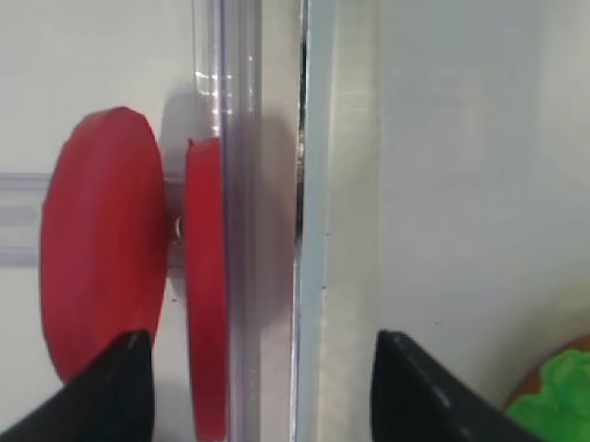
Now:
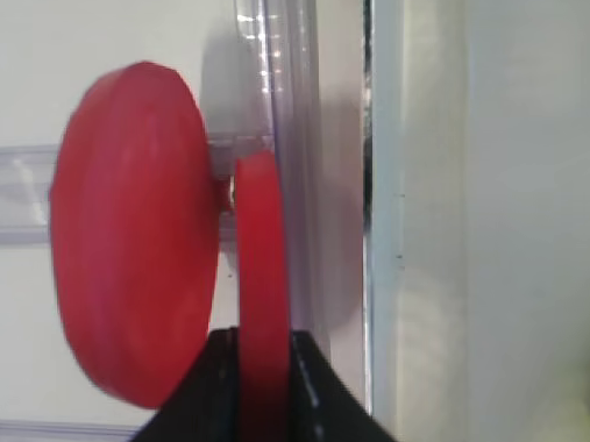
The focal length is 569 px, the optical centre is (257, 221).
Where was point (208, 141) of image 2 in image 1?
[164, 178]
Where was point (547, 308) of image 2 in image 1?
[442, 335]
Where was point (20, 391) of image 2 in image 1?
out of view
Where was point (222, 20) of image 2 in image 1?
[183, 77]
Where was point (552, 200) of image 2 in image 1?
[445, 243]
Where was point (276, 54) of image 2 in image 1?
[228, 110]
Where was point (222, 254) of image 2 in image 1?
[169, 279]
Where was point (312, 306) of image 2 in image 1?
[246, 330]
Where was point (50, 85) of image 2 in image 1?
[22, 121]
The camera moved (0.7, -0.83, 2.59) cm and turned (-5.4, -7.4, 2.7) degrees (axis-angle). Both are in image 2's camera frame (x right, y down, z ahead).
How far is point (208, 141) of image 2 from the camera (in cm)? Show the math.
Match in image 1: (164, 178)
Lens distortion: small
With the camera's turn undone = (164, 178) rotated by (5.4, 7.4, -2.7) degrees = (235, 127)
Disparity in x = 235 - 208 = 27 px
Pixels from centre = 235 - 257 = -22 px
Depth = (focal length * move right - pixels from centre * move ahead) / disparity = (569 * 0.7 - (-22) * 2.59) / 27 = (398.3 - (-56.98)) / 27 = 455.28 / 27 = 16.9 cm
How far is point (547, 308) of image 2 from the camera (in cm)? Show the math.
Match in image 1: (442, 335)
Lens distortion: small
With the camera's turn undone = (442, 335) rotated by (5.4, 7.4, -2.7) degrees = (528, 274)
Disparity in y = 274 - 308 = -34 px
Pixels from centre = 274 - 221 = 53 px
Depth = (focal length * move down - pixels from centre * move ahead) / disparity = (569 * (-0.83) - 53 * 2.59) / (-34) = (-472.27 - 137.27) / (-34) = -609.54 / (-34) = 17.9 cm
